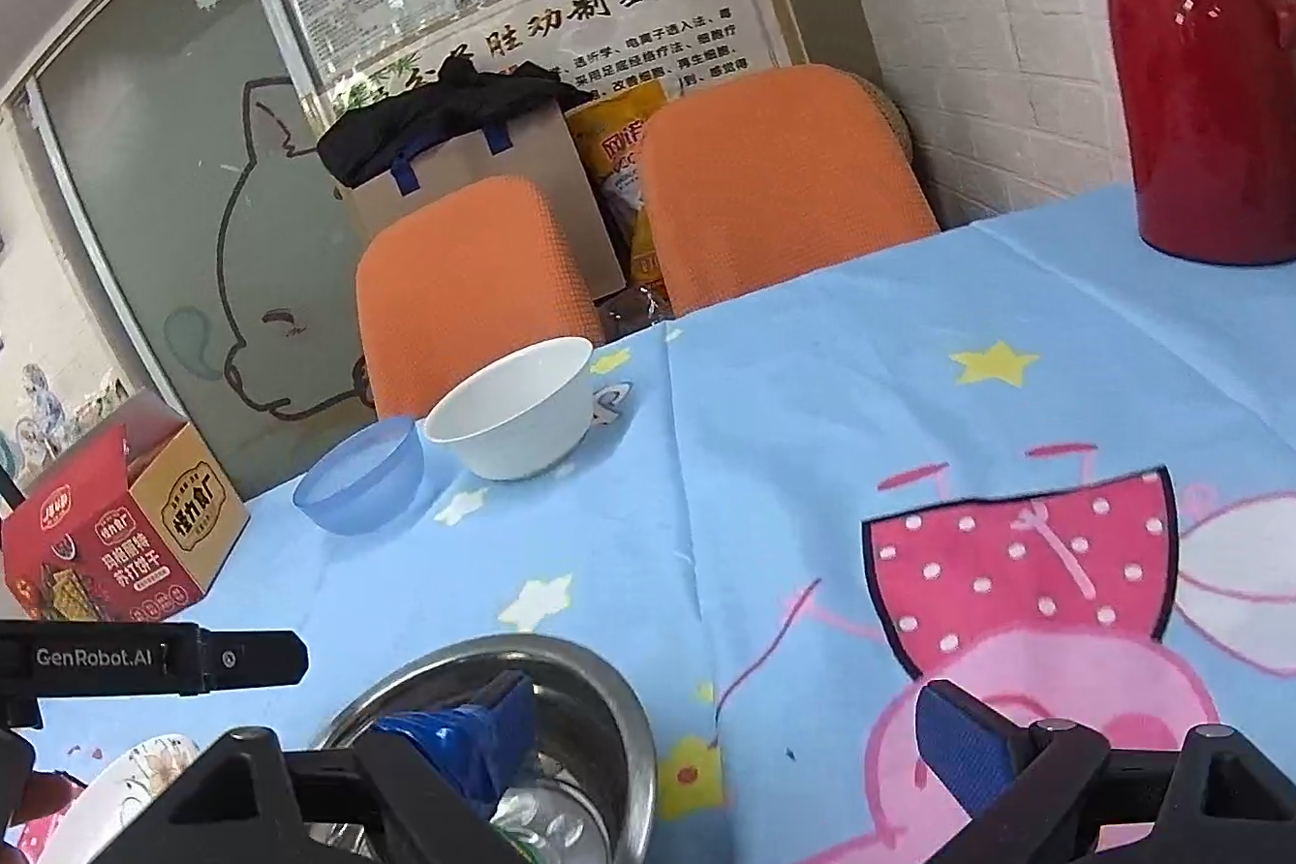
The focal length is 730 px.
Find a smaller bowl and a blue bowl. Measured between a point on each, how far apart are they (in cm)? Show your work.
Smaller bowl: at (548, 411), depth ≈ 38.0 cm
Blue bowl: at (365, 480), depth ≈ 39.4 cm
Gap in the image plane ≈ 12.6 cm
Depth gap = 39.4 − 38.0 = 1.4 cm
Straight-line distance = √(gap in the image plane² + depth gap²) = √(12.6² + 1.4²) = 12.7 cm
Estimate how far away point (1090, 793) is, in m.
0.078
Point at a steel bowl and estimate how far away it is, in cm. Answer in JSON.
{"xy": [597, 765], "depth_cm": 20.0}
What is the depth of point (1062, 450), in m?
0.276
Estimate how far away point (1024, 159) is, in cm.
79.8
